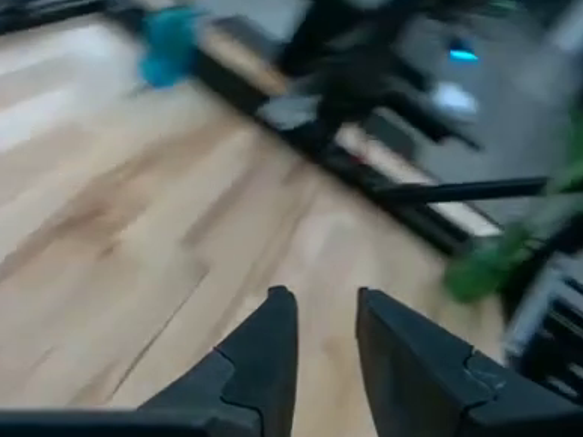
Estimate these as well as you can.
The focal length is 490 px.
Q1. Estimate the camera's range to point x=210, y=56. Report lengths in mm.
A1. around 746 mm

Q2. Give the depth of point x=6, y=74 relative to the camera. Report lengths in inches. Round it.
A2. around 21 in

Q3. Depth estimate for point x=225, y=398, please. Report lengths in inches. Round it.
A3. around 2 in

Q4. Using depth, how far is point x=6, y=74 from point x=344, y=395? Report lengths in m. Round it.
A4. around 0.49 m

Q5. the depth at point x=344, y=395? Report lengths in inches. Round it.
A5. around 18 in

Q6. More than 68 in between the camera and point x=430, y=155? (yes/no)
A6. no

